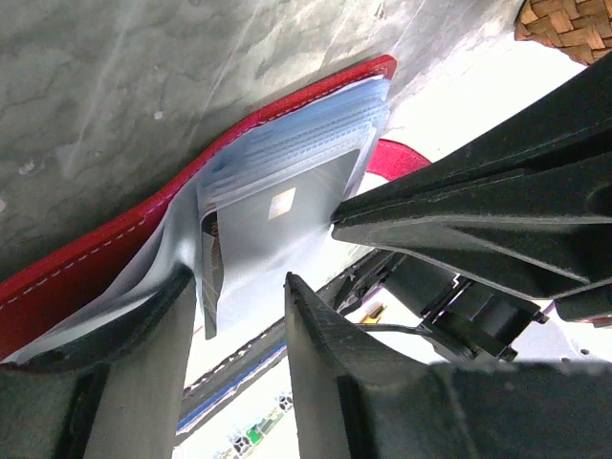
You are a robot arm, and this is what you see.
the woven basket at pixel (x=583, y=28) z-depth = 19.4 centimeters.
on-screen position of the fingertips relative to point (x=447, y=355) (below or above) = Above.
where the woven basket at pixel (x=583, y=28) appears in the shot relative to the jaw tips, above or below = Above.
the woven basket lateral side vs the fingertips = Right.
